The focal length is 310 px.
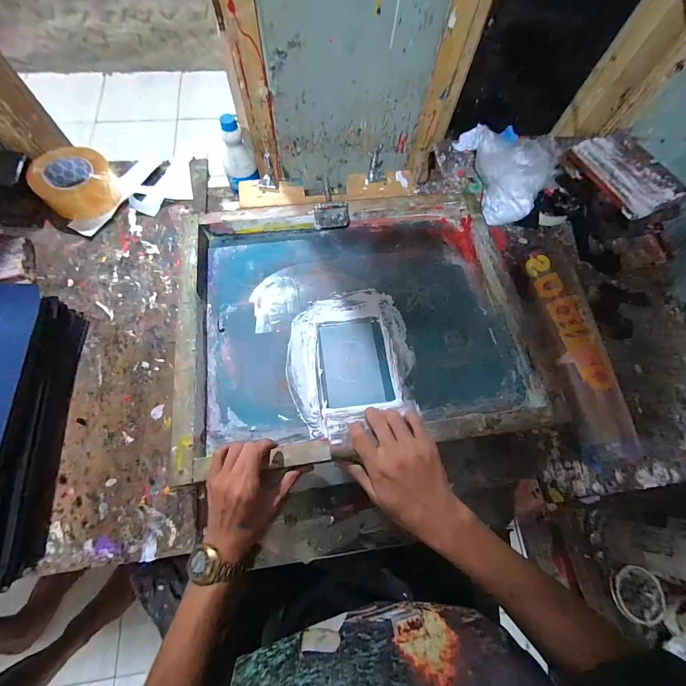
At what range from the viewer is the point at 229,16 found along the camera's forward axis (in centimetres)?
46.2

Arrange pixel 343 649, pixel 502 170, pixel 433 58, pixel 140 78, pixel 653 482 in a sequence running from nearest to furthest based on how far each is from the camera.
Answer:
pixel 343 649
pixel 653 482
pixel 433 58
pixel 502 170
pixel 140 78

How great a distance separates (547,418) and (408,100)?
0.612 metres

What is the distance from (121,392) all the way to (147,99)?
1689 millimetres

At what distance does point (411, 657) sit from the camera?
10.68 inches

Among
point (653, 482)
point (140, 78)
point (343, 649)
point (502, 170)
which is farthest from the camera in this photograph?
point (140, 78)

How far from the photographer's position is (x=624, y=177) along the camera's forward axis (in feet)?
1.813

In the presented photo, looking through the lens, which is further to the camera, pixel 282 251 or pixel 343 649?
pixel 282 251

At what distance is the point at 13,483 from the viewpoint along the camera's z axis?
38.2 cm

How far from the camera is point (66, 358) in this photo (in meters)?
0.472

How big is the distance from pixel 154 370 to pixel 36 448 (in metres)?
0.164

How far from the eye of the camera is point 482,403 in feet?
1.591

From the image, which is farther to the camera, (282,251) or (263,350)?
(282,251)

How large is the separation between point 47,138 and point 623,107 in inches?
47.14

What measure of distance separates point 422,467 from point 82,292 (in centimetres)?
59.8

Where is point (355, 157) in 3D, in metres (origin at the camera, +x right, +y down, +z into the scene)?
(0.028, -0.409, 0.694)

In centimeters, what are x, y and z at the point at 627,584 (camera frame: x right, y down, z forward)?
(55.8, 47.4, 61.8)

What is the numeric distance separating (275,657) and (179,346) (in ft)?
1.238

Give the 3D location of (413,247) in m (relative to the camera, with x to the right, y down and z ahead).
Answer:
(0.133, -0.180, 0.592)

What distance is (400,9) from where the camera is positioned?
48.0 cm

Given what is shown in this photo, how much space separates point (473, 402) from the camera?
1.601 feet

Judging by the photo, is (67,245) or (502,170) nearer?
(67,245)

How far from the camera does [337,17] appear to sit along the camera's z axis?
1.559 feet
